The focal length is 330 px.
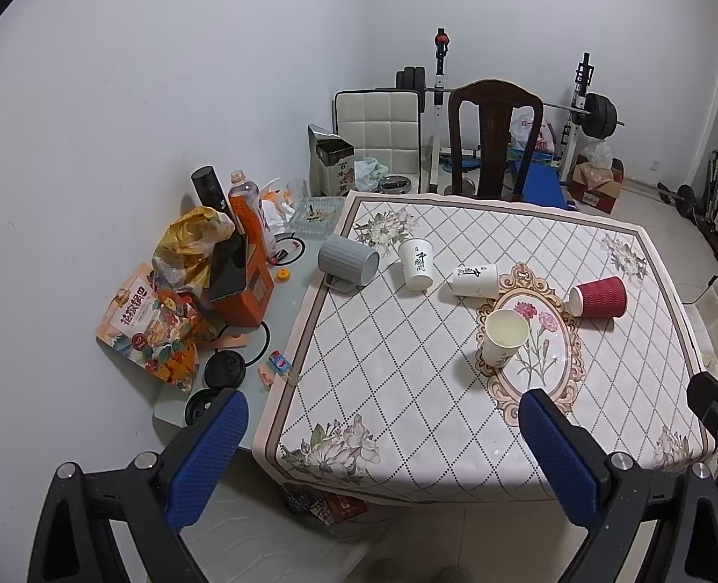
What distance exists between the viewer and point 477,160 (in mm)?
2190

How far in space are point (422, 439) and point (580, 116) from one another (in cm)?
231.1

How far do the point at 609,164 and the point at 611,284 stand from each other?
195.2cm

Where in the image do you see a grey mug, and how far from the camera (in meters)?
[349, 263], 0.638 meters

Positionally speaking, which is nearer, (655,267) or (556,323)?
(556,323)

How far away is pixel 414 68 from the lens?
5.641 ft

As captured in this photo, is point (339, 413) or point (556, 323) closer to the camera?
point (339, 413)

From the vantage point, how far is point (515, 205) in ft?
2.679

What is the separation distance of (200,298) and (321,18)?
1284mm

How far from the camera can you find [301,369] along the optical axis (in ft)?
1.883

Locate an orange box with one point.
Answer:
[250,285]

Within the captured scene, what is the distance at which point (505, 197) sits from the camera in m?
1.431

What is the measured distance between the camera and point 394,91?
1.325m

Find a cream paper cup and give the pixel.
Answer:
(505, 337)

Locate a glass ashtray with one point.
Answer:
(314,212)

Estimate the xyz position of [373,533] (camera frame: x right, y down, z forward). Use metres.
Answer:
(0.023, 0.543, 0.597)

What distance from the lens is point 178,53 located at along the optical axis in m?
0.480

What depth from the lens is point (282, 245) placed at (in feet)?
2.637

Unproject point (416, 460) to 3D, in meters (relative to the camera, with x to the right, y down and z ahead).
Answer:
(0.084, 0.254, 0.444)

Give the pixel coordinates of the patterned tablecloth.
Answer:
(406, 360)

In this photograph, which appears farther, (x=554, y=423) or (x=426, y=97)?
(x=426, y=97)

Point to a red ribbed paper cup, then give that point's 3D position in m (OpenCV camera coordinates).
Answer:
[597,297], at (0.459, 0.010, 0.516)

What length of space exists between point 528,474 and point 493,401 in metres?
0.139
